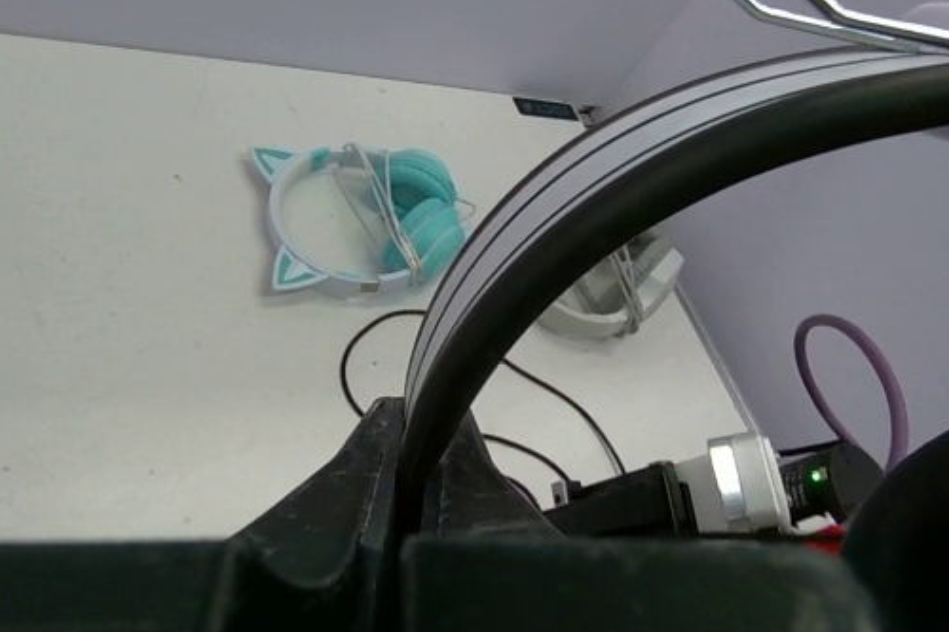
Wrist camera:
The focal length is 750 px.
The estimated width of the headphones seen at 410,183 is 18.8 centimeters.
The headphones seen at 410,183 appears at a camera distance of 74.9 centimeters.
